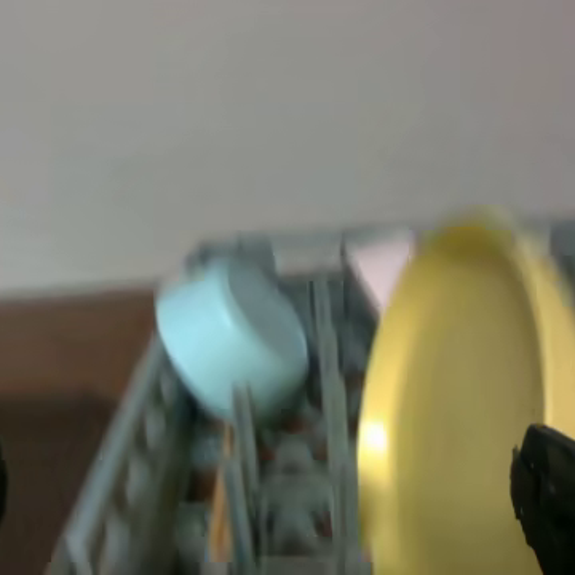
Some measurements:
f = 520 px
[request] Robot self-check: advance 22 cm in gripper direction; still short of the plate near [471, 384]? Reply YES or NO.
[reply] NO
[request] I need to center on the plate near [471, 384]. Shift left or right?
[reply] right
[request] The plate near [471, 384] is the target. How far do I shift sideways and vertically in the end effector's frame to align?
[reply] right: 9.8 cm / down: 6.5 cm
